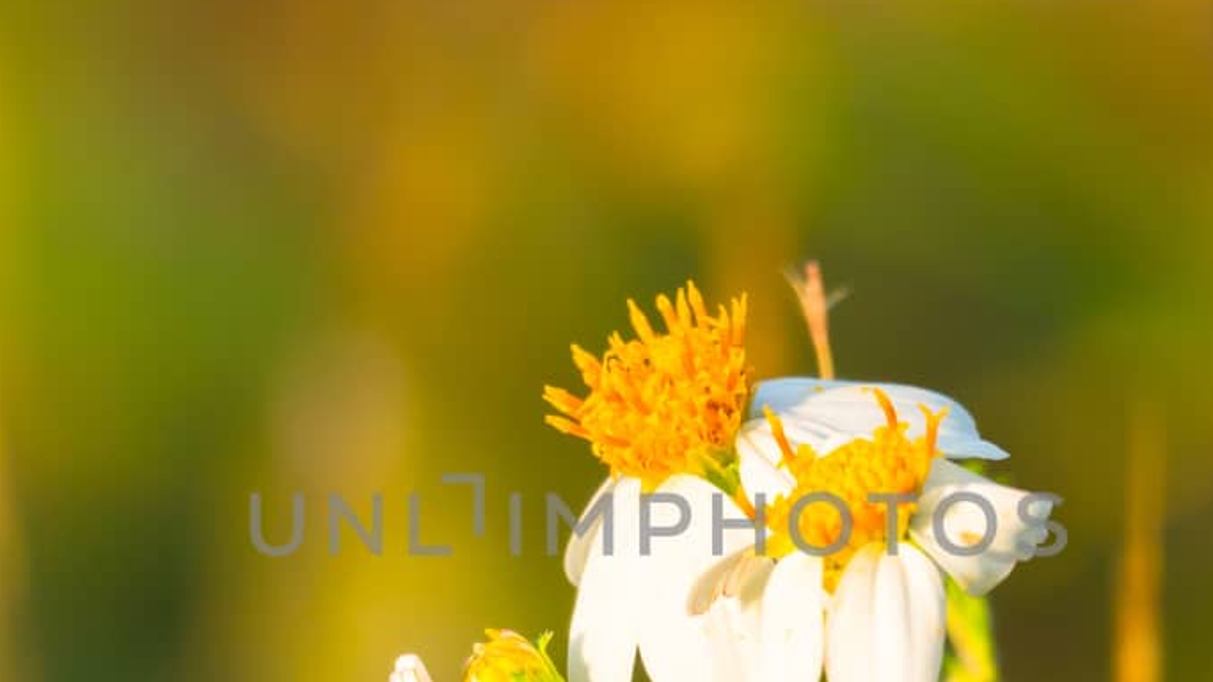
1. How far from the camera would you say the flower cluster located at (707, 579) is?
Somewhere near 159 mm.
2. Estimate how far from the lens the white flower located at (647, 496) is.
Approximately 170 mm.
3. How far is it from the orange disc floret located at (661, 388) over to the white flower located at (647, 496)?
Somewhere around 7 mm.
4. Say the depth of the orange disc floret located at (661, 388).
The depth is 174 mm.
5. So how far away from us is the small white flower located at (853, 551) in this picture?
That's 158 mm.
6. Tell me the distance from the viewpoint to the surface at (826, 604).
Its depth is about 157 mm.
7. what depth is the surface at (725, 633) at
The depth is 158 mm.
